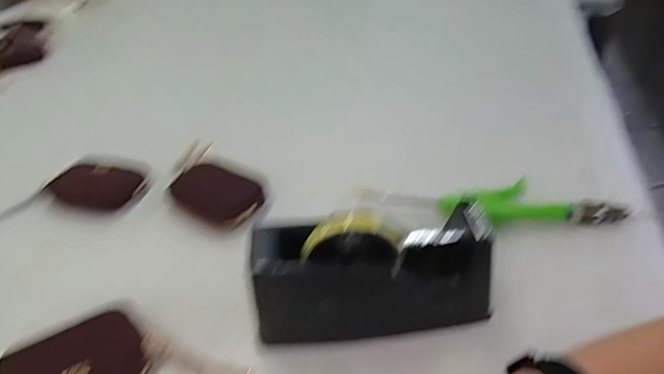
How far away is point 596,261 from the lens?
0.444 metres

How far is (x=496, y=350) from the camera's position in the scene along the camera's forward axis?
38.7 centimetres

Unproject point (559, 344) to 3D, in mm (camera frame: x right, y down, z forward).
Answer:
(216, 149, 441)

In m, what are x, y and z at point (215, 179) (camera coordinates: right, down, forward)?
(-0.138, -0.009, 0.550)

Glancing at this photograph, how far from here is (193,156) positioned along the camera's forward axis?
0.582 m

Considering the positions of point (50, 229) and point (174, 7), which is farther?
point (174, 7)

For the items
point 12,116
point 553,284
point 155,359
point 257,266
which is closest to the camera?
point 257,266

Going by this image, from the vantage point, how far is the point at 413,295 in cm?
38.9

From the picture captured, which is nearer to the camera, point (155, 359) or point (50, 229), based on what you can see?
point (155, 359)

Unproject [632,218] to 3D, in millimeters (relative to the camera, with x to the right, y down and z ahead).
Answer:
(314, 33, 485)

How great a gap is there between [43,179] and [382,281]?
0.474 m

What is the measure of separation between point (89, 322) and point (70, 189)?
0.219 metres

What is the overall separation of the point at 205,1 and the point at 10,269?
115.1 centimetres

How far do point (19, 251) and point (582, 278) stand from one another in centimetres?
59.4

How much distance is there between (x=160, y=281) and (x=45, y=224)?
17.8 centimetres

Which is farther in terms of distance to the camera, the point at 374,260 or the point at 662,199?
the point at 662,199

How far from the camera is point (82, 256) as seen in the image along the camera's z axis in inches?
20.39

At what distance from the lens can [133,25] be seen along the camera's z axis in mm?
1493

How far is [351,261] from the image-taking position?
1.225 ft

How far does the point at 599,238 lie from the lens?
466 mm

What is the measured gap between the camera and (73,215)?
1.797ft

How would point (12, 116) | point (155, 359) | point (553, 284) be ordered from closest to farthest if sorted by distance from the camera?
1. point (155, 359)
2. point (553, 284)
3. point (12, 116)

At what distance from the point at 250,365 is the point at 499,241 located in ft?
0.841
